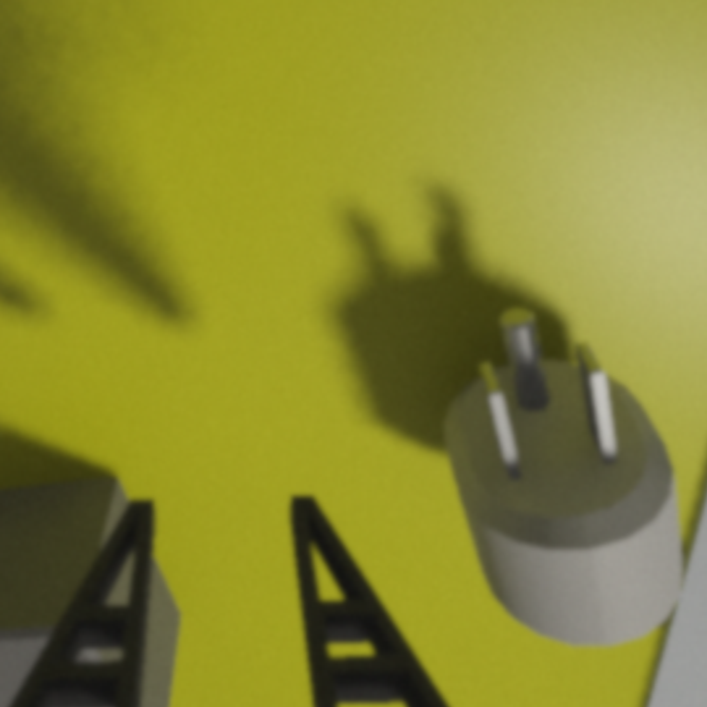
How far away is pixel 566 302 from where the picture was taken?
127 mm

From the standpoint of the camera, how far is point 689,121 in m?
0.108

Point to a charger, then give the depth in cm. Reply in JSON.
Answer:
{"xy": [566, 493], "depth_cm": 11.1}

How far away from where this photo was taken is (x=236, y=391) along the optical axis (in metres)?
0.136

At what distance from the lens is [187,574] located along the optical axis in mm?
170

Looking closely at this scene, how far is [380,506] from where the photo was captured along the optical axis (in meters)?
0.158
